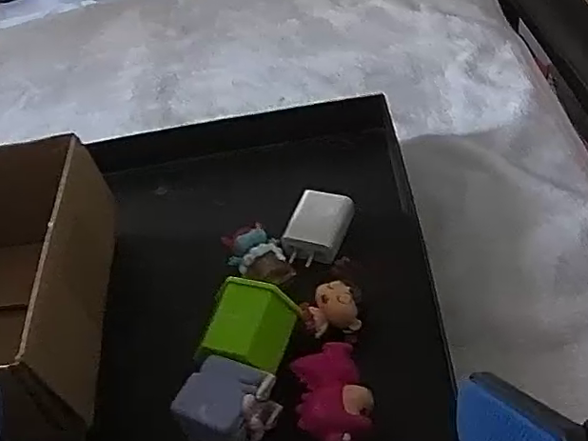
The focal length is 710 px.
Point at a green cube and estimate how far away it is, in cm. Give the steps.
Pixel: (248, 326)
Endpoints: (212, 312), (289, 342)
Size in the image = sqrt((289 - 212)**2 + (342 - 312)**2) = 83 px
Real size ~ 4.6 cm
Depth = focal length * real size / size in the image = 710 * 4.6 / 83 = 39.3 cm
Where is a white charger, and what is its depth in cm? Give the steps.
Pixel: (318, 226)
Endpoints: (292, 213), (345, 236)
Size in the image = sqrt((345 - 292)**2 + (236 - 213)**2) = 58 px
Real size ~ 3.8 cm
Depth = focal length * real size / size in the image = 710 * 3.8 / 58 = 46.5 cm
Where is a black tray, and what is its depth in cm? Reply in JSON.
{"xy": [427, 340], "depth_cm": 39.2}
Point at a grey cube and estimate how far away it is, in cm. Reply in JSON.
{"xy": [215, 404], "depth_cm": 35.2}
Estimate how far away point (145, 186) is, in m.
0.552
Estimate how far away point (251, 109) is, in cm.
62.2
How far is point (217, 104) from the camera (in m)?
0.643
